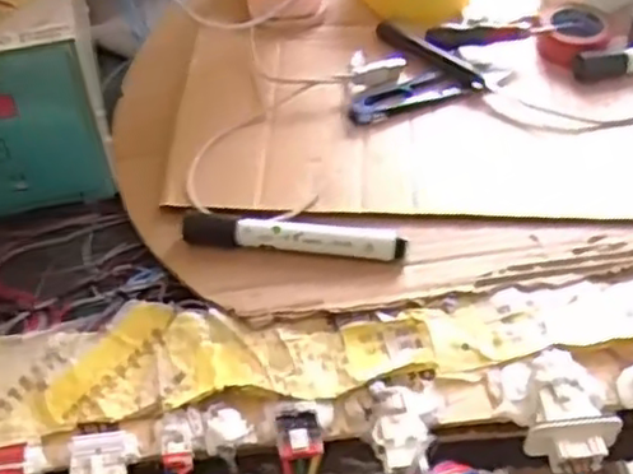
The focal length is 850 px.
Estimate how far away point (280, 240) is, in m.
0.491
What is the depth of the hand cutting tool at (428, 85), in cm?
59.7
